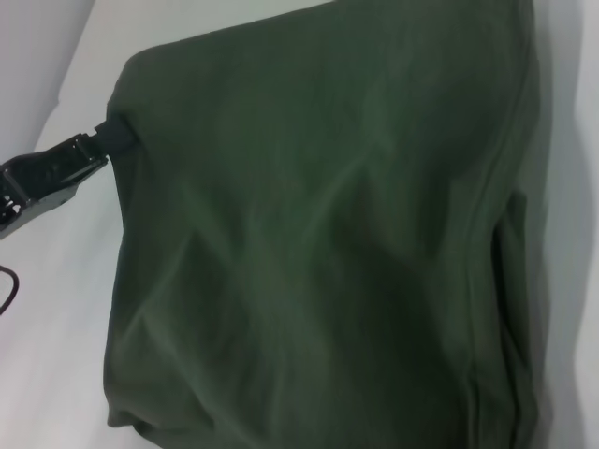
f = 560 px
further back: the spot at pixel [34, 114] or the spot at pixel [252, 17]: The spot at pixel [34, 114].
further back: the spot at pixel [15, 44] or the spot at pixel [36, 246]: The spot at pixel [15, 44].
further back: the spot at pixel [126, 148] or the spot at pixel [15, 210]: The spot at pixel [126, 148].
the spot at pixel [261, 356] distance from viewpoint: 28.8 centimetres.
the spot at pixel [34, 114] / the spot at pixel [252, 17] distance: 47.3 centimetres.
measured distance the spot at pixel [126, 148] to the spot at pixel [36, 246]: 32.3 centimetres.
